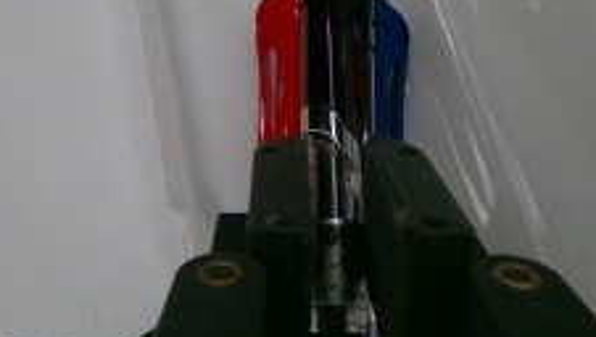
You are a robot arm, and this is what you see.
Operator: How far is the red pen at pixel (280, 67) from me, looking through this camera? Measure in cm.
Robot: About 12.7cm.
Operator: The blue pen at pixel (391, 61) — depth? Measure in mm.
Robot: About 144mm.
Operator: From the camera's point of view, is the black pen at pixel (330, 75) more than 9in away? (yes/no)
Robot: No.
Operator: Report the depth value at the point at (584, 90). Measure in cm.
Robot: About 15.4cm.
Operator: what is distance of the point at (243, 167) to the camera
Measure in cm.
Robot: About 14.7cm.
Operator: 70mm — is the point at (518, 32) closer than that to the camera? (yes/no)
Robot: No.
